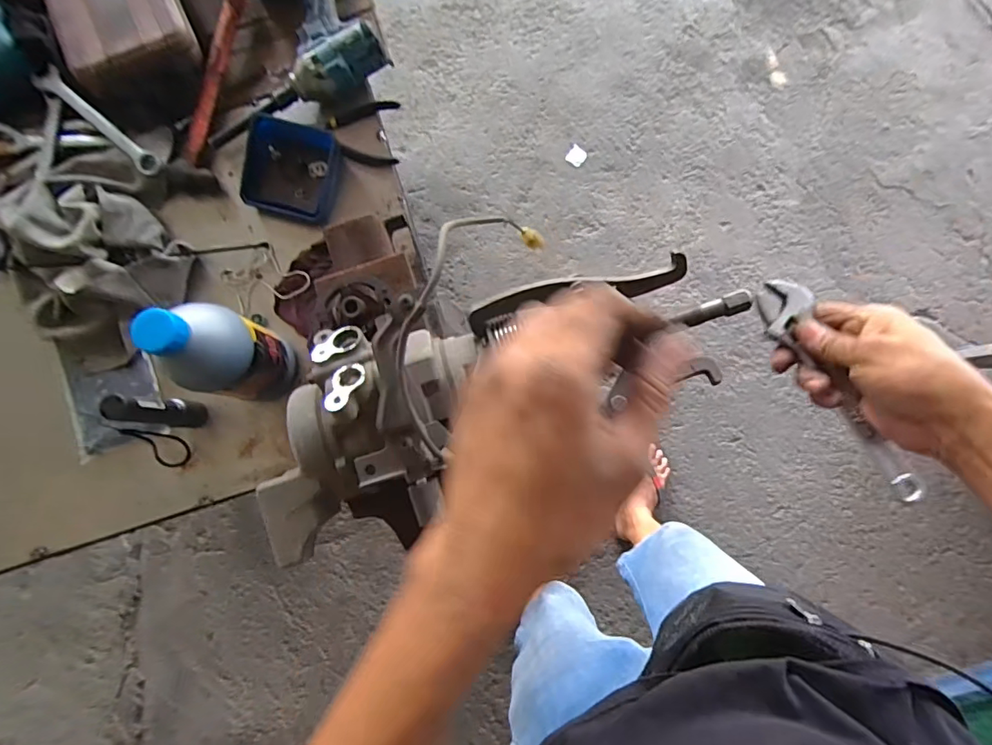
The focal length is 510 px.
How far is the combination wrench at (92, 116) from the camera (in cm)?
64.3
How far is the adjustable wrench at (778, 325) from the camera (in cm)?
40.1
